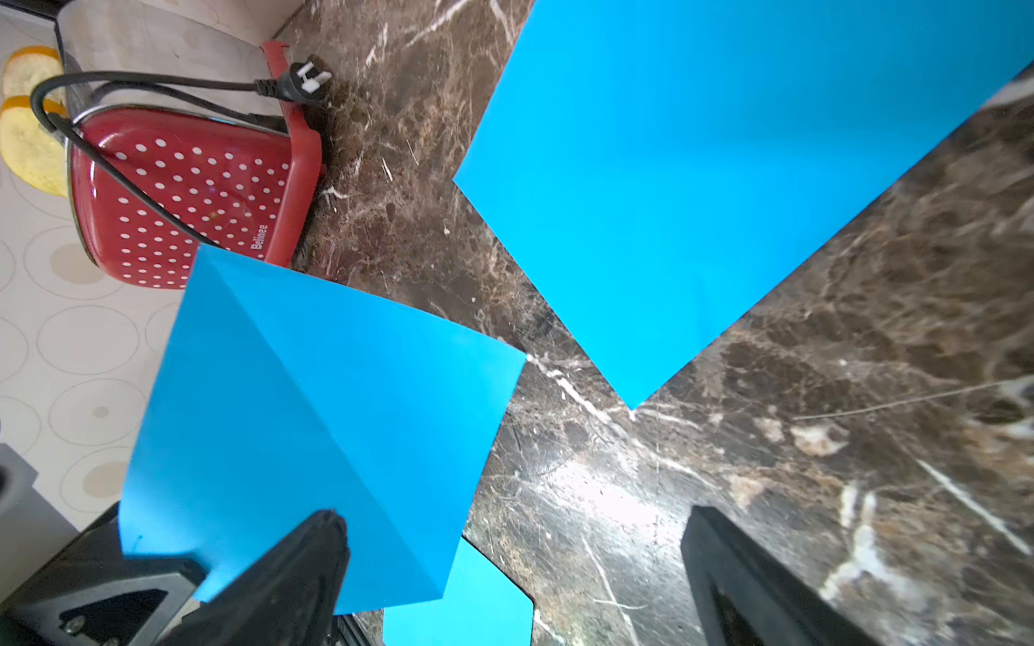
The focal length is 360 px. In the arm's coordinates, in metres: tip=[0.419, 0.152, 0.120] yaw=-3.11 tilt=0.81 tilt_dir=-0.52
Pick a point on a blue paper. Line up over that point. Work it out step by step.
Blue paper: at (691, 133)
Going straight down, the gripper lands at: (666, 420)
Error right in the picture: about 0.007 m
Error up in the picture: about 0.124 m
Picture right, in the arm's axes = (cos(yaw), sin(yaw)) = (cos(-3.11), sin(-3.11)) = (-1.000, -0.032)
Picture up, in the arm's axes = (-sin(yaw), cos(yaw)) = (0.032, -1.000)
Move = error right * picture right + error up * picture up = 0.007 * (-1.000, -0.032) + 0.124 * (0.032, -1.000) = (-0.003, -0.124) m
New position = tip + move = (0.419, 0.152) + (-0.003, -0.124) = (0.416, 0.028) m
Length of the move = sqrt((-0.003)^2 + (-0.124)^2) = 0.124 m
Lined up before moving (within 0.02 m)? 0.124 >= 0.02, so no
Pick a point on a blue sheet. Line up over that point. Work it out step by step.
Blue sheet: at (482, 613)
Going straight down, the gripper lands at: (666, 420)
Error right in the picture: about -0.135 m
Error up in the picture: about -0.176 m
Picture right, in the arm's axes = (cos(yaw), sin(yaw)) = (cos(-3.11), sin(-3.11)) = (-1.000, -0.032)
Picture up, in the arm's axes = (-sin(yaw), cos(yaw)) = (0.032, -1.000)
Move = error right * picture right + error up * picture up = -0.135 * (-1.000, -0.032) + (-0.176) * (0.032, -1.000) = (0.129, 0.180) m
New position = tip + move = (0.419, 0.152) + (0.129, 0.180) = (0.548, 0.332) m
Length of the move = sqrt(0.129^2 + 0.180^2) = 0.221 m
Lined up before moving (within 0.02 m)? 0.221 >= 0.02, so no
